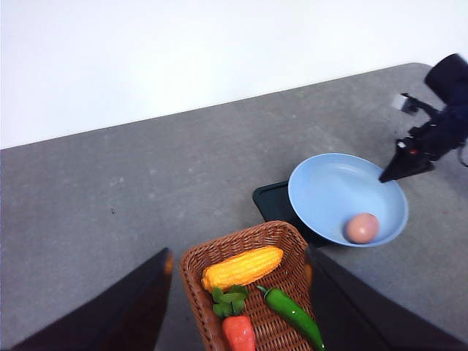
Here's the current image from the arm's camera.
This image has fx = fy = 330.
If you rescaled a life-size picture of the plate at x=332, y=186 to the real size of the egg at x=363, y=226, would it get bigger?
=> no
Measuring horizontal pixel position from the image's left edge, is the green pepper at x=280, y=303 nearer to that edge than the egg at x=363, y=226?
=> yes
Someone mistakenly called the bigger of these two the smaller one. Which did they call smaller, the egg at x=363, y=226 or the plate at x=332, y=186?
=> the plate
If the green pepper at x=280, y=303 is nudged a bit to the right in the camera view, does the horizontal gap between it and the egg at x=363, y=226 shrink?
=> yes
Rotating the picture 90 degrees counterclockwise, which would sit farther right, the egg at x=363, y=226 or the green pepper at x=280, y=303?
=> the green pepper
